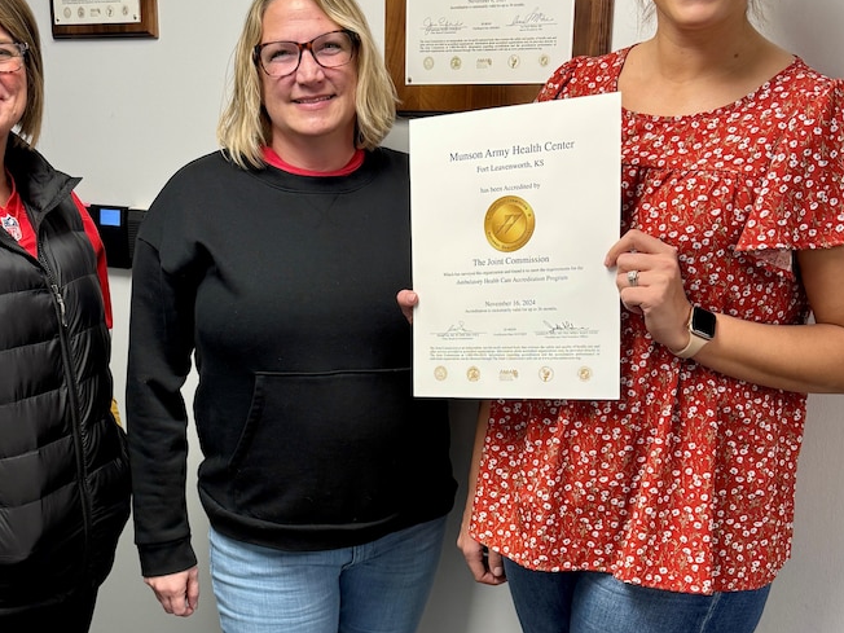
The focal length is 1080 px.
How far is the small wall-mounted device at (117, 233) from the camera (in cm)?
219.5
